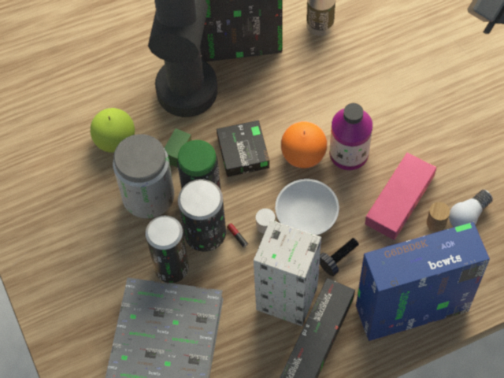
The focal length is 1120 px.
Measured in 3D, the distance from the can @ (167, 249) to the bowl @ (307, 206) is 1 ft.
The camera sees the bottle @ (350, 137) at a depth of 6 ft.
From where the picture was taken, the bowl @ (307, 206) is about 6 ft away.
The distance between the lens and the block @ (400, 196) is 6 ft.
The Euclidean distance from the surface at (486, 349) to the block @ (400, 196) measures 3 ft.
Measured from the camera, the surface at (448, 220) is 6 ft away.
